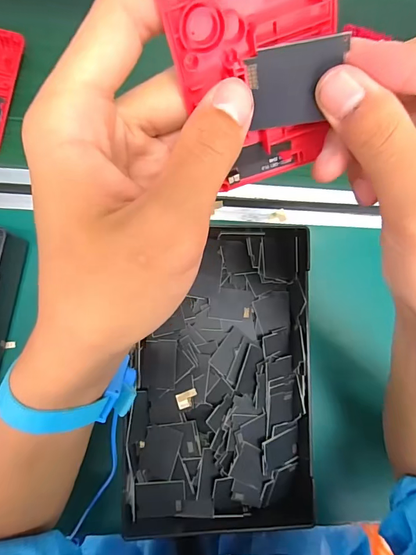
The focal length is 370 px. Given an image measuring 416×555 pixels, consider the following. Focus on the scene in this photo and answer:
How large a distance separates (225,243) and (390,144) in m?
0.227

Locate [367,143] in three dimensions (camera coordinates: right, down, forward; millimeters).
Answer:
(59, -49, 136)

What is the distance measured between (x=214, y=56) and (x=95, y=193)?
6.6 cm

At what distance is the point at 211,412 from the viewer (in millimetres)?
318

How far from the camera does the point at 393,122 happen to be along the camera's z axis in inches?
5.16

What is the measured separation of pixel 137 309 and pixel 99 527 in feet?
1.045

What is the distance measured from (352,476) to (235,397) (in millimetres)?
163

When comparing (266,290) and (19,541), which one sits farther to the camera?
(266,290)

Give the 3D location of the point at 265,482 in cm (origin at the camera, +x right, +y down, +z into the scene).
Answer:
(5.0, 17.9, 32.3)

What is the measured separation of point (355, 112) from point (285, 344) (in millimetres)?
243

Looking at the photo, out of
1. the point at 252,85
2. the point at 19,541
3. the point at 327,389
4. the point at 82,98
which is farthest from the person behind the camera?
the point at 327,389

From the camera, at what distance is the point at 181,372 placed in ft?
1.045

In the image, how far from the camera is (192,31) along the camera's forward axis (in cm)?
12.8

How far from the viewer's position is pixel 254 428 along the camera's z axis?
0.325 metres

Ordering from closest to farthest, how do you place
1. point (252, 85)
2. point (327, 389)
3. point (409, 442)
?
point (252, 85)
point (409, 442)
point (327, 389)

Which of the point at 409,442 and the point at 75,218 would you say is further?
the point at 409,442

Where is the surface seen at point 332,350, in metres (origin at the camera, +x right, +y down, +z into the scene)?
(0.131, 0.076, 0.388)

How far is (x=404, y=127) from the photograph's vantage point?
13.2cm

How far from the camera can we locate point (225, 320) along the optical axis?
342 mm

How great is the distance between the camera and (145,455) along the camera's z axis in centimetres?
32.1

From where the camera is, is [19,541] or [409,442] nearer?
[19,541]

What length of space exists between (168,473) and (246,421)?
79 millimetres

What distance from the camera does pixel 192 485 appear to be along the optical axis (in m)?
0.315
